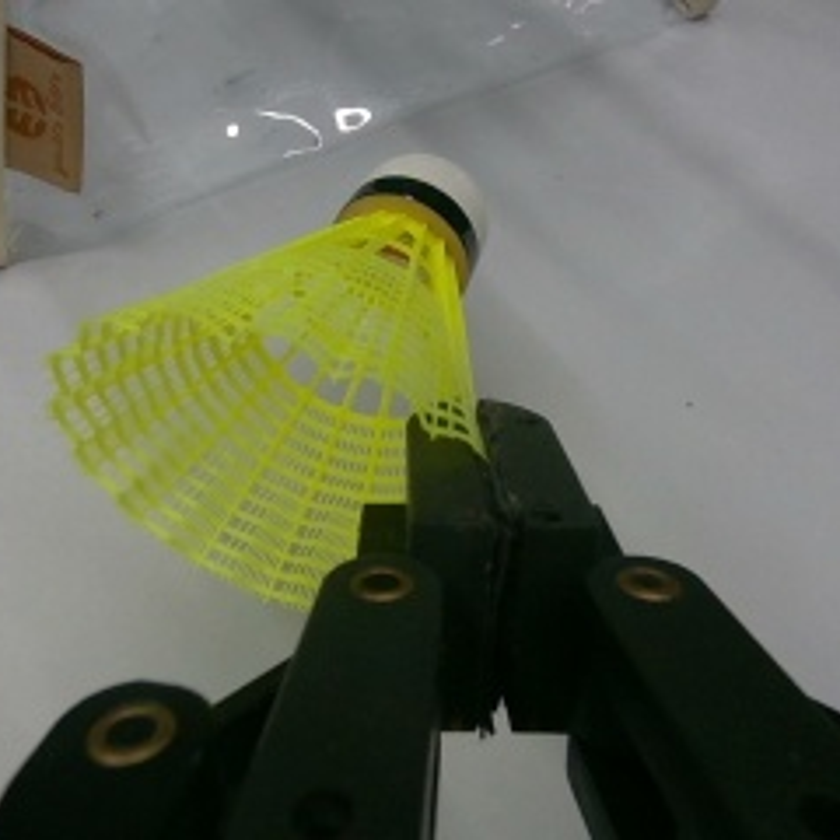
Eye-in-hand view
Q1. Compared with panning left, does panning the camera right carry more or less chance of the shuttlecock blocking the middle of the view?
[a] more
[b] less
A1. [b] less

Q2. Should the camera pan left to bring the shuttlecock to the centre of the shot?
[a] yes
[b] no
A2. [a] yes

